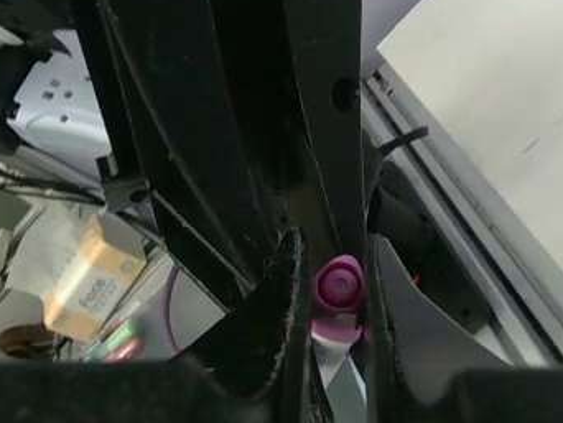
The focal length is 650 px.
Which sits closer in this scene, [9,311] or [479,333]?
[479,333]

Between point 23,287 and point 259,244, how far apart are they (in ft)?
2.622

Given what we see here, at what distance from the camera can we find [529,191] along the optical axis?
1.474 feet

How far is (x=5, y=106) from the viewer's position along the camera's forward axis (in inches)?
18.30

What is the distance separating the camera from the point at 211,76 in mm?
145

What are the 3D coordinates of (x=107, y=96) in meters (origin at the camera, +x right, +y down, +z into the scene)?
(-0.046, -0.031, 0.177)

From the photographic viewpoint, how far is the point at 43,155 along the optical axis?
733 mm

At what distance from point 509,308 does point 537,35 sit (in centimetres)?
24.2

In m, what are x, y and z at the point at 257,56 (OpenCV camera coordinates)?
(-0.006, -0.040, 0.164)

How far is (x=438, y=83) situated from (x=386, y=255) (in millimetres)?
491

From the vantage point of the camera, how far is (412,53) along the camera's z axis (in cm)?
64.0

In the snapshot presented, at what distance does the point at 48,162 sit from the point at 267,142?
0.614 metres

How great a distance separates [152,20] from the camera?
5.36 inches

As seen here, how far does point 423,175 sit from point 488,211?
0.085 m

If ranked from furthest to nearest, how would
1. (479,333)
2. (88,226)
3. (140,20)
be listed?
(88,226) → (140,20) → (479,333)

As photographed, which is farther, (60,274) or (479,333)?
(60,274)

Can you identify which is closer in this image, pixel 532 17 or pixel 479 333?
pixel 479 333

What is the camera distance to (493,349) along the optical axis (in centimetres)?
8.2

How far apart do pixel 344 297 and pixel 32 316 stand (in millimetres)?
1639

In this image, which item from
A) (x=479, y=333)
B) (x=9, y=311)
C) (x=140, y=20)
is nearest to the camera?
(x=479, y=333)

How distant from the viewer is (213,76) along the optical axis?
14.5cm

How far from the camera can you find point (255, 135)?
177 millimetres

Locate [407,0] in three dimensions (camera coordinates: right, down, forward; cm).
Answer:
(14.3, -24.0, 71.1)
